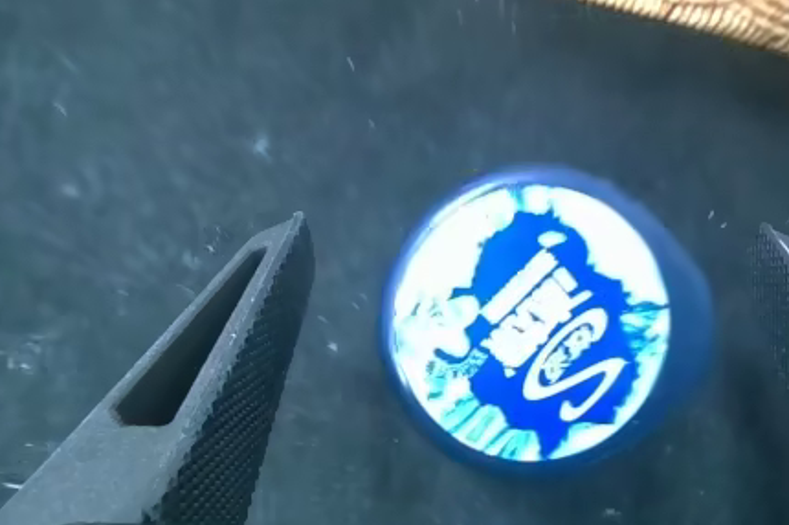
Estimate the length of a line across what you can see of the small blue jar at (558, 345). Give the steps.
Actual span ~ 4.5 cm
Edges: (440, 205), (635, 437)
Span in pixels = sqrt((635 - 440)**2 + (437 - 205)**2) = 303 px
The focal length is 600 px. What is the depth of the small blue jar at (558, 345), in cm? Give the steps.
Distance = focal length * actual span / span in pixels = 600 * 4.5 / 303 = 8.9 cm
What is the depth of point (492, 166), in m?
0.17
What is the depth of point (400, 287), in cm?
8.7
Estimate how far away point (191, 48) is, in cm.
16.9
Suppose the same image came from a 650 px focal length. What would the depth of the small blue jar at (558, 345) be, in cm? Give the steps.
Distance = focal length * actual span / span in pixels = 650 * 4.5 / 303 = 9.7 cm
